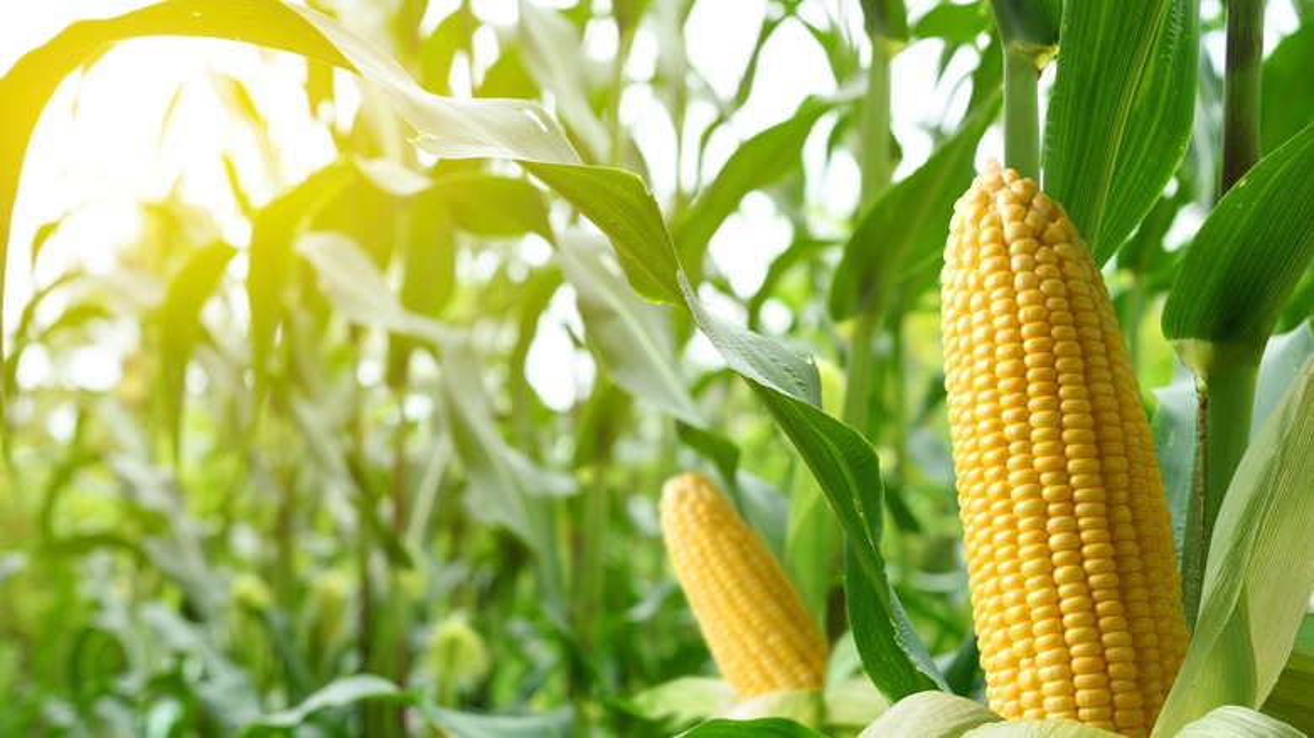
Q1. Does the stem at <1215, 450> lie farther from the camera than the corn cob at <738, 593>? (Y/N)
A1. N

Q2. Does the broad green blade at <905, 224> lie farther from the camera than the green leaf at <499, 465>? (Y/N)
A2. N

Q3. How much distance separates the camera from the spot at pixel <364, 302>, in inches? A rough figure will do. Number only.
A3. 48

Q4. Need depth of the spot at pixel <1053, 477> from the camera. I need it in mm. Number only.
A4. 706

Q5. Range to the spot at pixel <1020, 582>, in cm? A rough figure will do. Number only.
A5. 71

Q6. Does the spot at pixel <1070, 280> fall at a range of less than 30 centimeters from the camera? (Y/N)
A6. N

